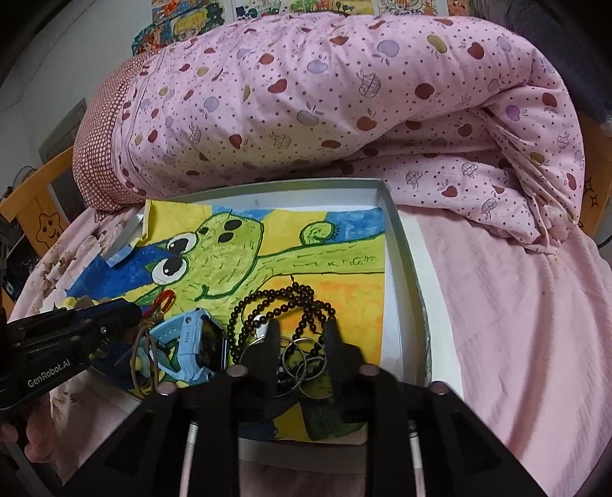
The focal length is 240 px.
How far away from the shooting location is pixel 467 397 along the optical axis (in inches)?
4.38

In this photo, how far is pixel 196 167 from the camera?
27.3 cm

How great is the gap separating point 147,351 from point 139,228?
224 mm

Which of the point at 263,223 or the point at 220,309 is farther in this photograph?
the point at 263,223

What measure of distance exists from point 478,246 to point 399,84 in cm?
17.7

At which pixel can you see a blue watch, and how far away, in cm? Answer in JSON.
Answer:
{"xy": [191, 344], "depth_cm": 12.8}

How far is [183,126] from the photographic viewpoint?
21.7 centimetres

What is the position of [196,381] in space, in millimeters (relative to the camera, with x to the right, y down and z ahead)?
(-65, 72, 123)

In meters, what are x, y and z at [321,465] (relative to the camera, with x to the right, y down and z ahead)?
(0.012, 0.120, 0.103)

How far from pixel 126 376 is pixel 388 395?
20.0 centimetres

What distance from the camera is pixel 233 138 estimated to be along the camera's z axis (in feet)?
0.709

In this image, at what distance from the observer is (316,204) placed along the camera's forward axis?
272mm

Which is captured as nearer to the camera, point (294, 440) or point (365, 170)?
point (294, 440)

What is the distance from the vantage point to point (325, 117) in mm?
183

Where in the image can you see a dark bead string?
[283,306]

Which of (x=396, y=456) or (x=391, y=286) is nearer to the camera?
(x=396, y=456)

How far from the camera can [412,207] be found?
0.262 meters

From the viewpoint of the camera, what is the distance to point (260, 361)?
0.087 m

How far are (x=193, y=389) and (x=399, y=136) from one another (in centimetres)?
31.4
